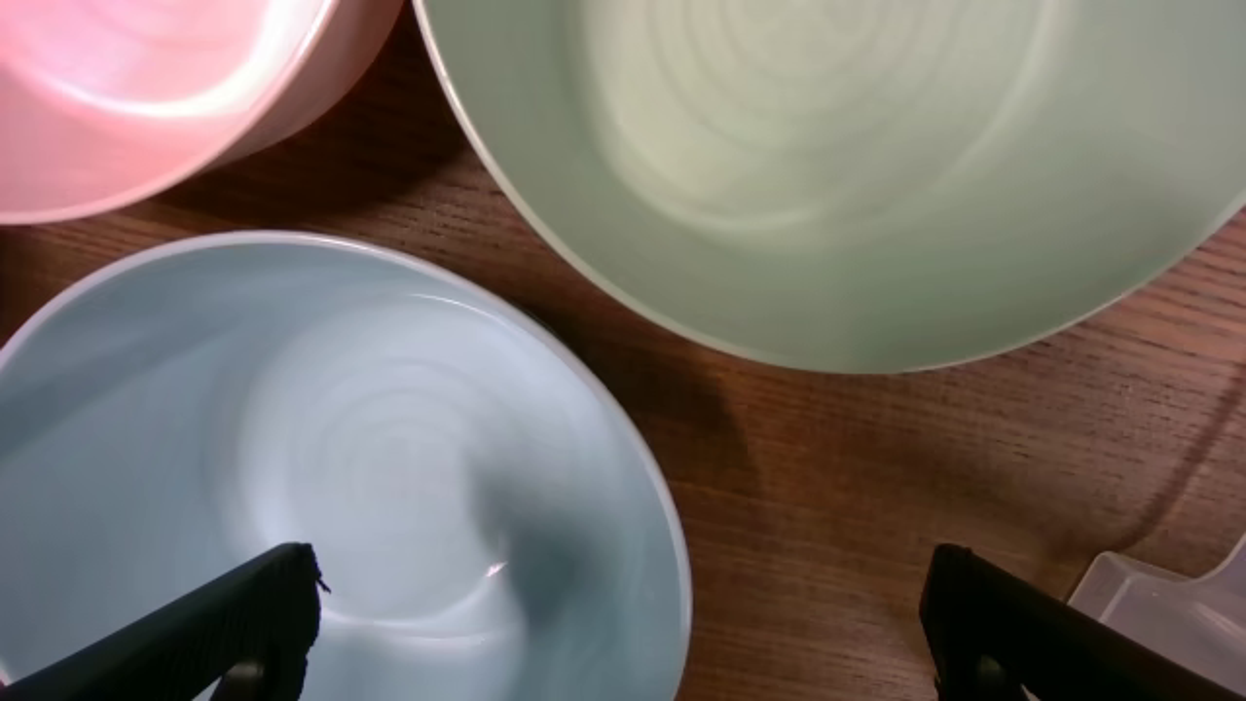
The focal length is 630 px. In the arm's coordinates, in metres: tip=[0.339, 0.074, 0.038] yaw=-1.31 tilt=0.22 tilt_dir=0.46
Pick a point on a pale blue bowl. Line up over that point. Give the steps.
Pale blue bowl: pixel (275, 388)
Where the gripper would land: (624, 511)
Offset right in the image ~ -0.079 m
Offset up in the image ~ 0.013 m
Image right, in the arm's axes = (cos(yaw), sin(yaw)) = (cos(-1.31), sin(-1.31)) = (0.258, -0.966)
Image up, in the arm's axes = (-sin(yaw), cos(yaw)) = (0.966, 0.258)
Move = offset right * image right + offset up * image up = -0.079 * (0.258, -0.966) + 0.013 * (0.966, 0.258) = (-0.008, 0.080) m
Target = tip + move = (0.339, 0.074) + (-0.008, 0.080) = (0.331, 0.154) m
Distance to move = sqrt((-0.008)**2 + 0.080**2) = 0.080 m
Lined up already (within 0.02 m)? 0.080 >= 0.02, so no
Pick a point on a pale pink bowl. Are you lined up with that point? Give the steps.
Pale pink bowl: pixel (152, 86)
Where the gripper would land: (624, 511)
Offset right in the image ~ -0.097 m
Offset up in the image ~ 0.076 m
Image right, in the arm's axes = (cos(yaw), sin(yaw)) = (cos(-1.31), sin(-1.31)) = (0.258, -0.966)
Image up, in the arm's axes = (-sin(yaw), cos(yaw)) = (0.966, 0.258)
Move = offset right * image right + offset up * image up = -0.097 * (0.258, -0.966) + 0.076 * (0.966, 0.258) = (0.048, 0.113) m
Target = tip + move = (0.339, 0.074) + (0.048, 0.113) = (0.387, 0.187) m
Distance to move = sqrt(0.048**2 + 0.113**2) = 0.123 m
Lined up (within 0.02 m)? 0.123 >= 0.02, so no
